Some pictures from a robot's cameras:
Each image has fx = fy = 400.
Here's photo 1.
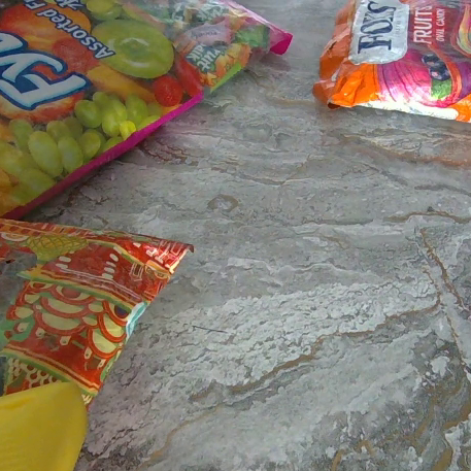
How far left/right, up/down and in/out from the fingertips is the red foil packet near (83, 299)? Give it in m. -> 0.059 left, then 0.007 up, then 0.033 forward
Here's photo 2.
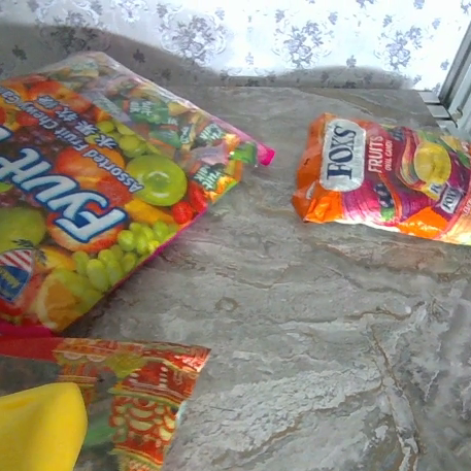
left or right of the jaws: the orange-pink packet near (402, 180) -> right
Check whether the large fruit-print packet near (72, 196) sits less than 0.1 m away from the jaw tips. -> no
